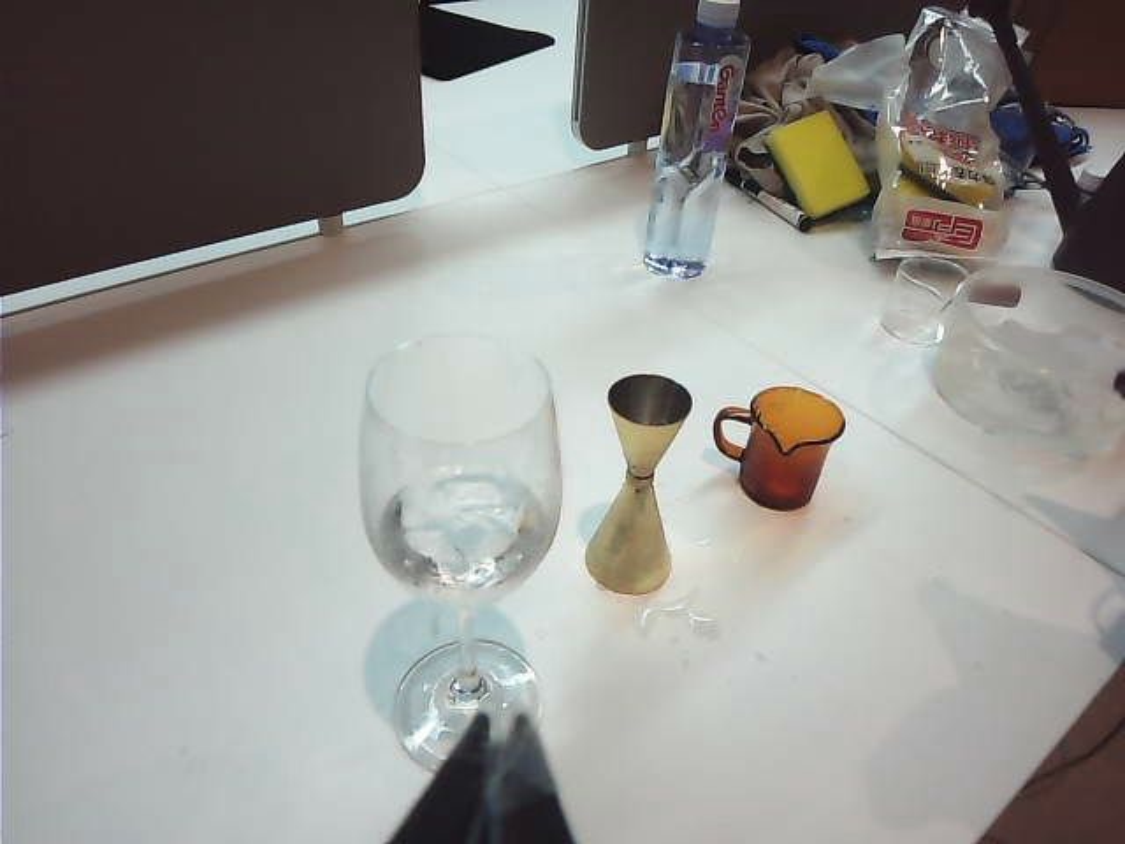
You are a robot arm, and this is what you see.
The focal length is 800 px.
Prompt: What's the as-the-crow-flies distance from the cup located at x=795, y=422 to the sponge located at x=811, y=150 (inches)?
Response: Straight line: 17.5 in.

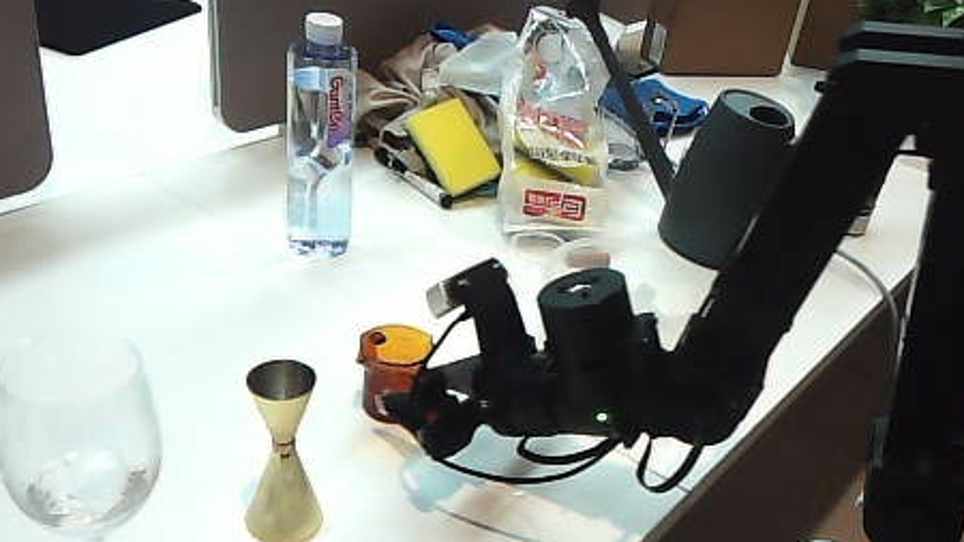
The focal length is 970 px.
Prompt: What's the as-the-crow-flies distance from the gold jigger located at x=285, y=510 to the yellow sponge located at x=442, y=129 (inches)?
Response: Straight line: 23.0 in.

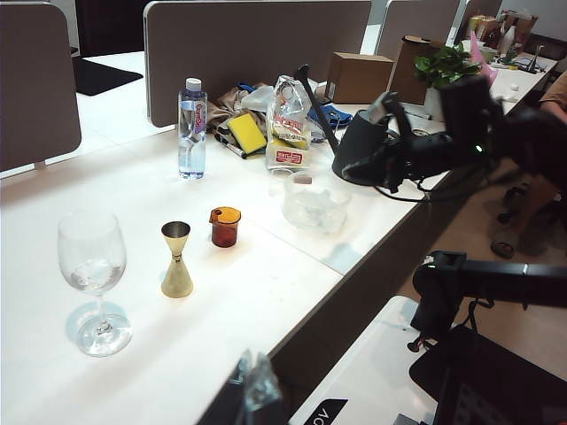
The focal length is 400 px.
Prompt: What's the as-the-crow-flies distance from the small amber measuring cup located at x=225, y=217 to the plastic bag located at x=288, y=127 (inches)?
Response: Straight line: 16.9 in.

